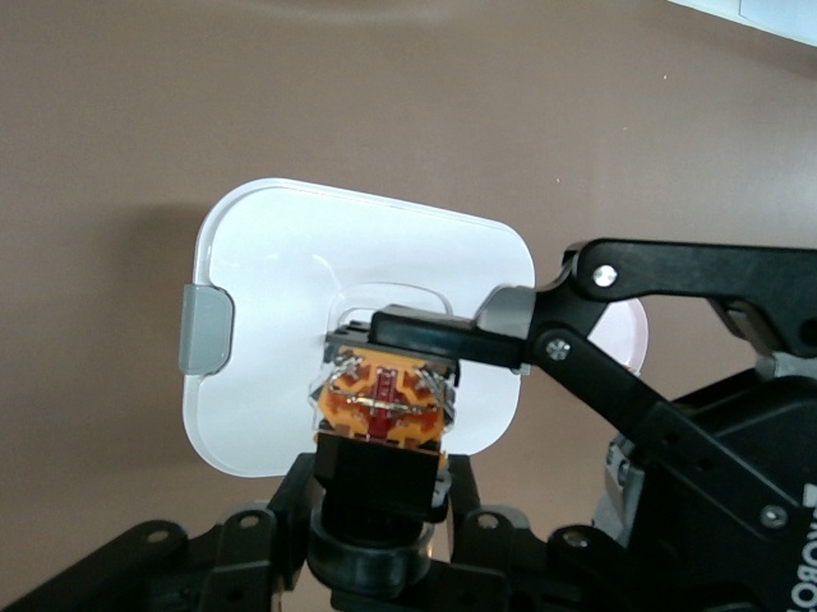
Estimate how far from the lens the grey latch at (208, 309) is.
Depth: 36 cm.

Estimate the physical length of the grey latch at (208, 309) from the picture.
Maybe 6 cm.

